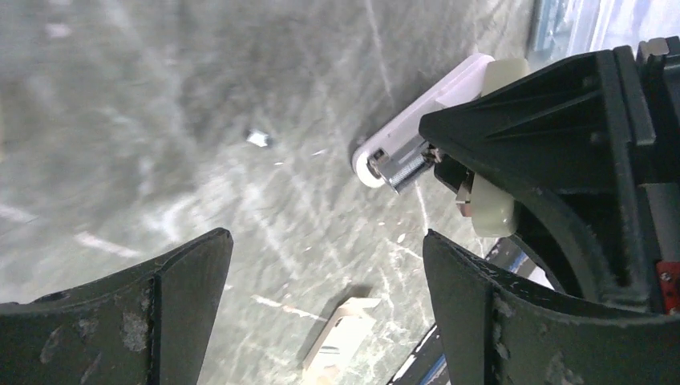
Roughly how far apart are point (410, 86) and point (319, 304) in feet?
0.531

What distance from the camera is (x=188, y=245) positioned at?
0.386 ft

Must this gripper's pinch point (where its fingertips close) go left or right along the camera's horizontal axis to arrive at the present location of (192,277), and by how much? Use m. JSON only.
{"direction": "left", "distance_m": 0.041}

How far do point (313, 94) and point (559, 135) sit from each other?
113 mm

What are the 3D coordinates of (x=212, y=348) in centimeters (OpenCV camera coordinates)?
(-7.9, 9.6, 21.4)

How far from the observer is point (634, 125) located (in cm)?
10.6

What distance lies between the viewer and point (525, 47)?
253 millimetres

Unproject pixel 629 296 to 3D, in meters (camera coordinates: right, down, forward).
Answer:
(0.072, 0.025, 0.085)

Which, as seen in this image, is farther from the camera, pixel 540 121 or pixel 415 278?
pixel 415 278

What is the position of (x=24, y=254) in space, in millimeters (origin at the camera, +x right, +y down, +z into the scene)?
(-130, 25, 141)

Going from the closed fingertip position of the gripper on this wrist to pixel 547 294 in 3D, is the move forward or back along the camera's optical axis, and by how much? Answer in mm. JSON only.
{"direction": "back", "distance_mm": 70}

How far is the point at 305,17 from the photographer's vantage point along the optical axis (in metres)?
0.161

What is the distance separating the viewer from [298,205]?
0.204 metres

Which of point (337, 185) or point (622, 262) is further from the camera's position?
point (337, 185)

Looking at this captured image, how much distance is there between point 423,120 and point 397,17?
61mm

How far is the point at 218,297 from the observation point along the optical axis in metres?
0.135

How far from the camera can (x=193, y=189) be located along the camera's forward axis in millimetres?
167

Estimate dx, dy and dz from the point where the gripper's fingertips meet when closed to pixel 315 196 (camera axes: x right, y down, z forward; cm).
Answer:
(-0.8, -1.7, 5.9)

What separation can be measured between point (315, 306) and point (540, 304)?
7.68 inches

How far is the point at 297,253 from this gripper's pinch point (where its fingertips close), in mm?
75

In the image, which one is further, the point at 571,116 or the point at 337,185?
the point at 337,185

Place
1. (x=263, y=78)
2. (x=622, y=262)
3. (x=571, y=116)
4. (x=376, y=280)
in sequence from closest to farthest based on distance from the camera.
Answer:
(x=622, y=262), (x=571, y=116), (x=263, y=78), (x=376, y=280)

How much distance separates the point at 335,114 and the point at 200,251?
0.108m

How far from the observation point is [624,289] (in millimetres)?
87

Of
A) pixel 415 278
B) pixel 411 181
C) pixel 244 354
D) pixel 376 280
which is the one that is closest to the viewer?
pixel 411 181

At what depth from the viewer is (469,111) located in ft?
0.533

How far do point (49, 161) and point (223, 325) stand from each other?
129mm
